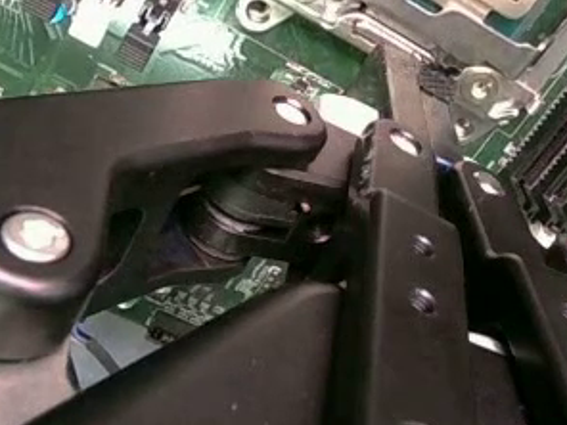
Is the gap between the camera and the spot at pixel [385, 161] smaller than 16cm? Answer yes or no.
Yes
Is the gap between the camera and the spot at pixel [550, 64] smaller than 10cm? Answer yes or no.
No
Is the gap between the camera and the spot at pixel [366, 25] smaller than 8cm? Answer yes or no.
No
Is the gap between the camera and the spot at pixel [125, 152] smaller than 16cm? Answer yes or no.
Yes
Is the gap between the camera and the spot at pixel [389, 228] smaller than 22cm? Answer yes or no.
Yes
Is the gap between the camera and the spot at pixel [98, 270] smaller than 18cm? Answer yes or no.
Yes
